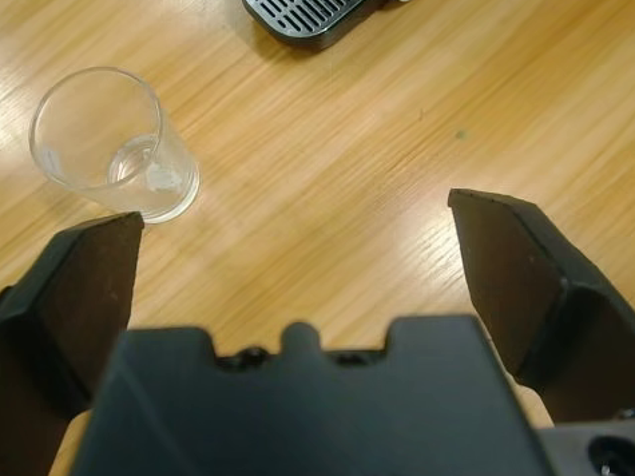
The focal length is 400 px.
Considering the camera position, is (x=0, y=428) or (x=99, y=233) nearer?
(x=0, y=428)

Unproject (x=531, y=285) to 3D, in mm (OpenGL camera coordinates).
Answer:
(44, -10, -85)

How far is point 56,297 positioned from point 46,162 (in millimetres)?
174

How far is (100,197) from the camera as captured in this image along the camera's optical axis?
0.220 metres

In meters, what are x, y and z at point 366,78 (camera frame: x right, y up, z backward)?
(0.037, 0.121, -0.304)

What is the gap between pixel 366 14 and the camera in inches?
11.94

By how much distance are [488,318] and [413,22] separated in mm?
286

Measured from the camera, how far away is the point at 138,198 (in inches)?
9.25

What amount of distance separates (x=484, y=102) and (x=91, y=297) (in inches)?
11.74

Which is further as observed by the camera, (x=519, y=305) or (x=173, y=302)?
(x=173, y=302)

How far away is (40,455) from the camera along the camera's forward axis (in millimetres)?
73

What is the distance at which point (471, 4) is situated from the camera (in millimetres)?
317

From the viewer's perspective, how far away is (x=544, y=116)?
0.299 metres

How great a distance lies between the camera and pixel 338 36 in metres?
0.302

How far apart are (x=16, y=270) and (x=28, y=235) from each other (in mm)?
26

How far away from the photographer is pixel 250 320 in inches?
10.59

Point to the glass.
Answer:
(116, 150)
